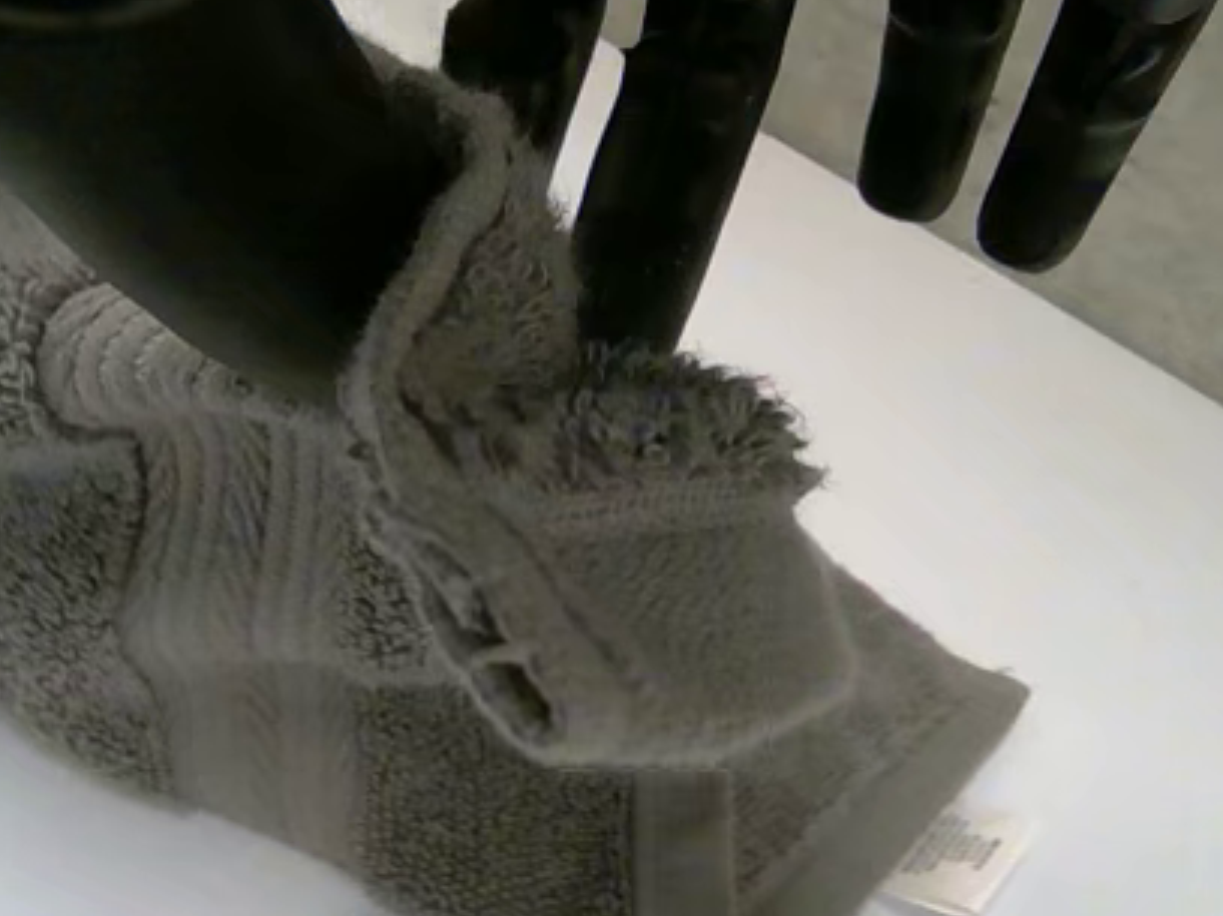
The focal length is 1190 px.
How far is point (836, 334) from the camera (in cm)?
58.6
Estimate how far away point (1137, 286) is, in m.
0.643
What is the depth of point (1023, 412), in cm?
58.4
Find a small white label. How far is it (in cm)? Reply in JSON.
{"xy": [954, 860], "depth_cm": 40.3}
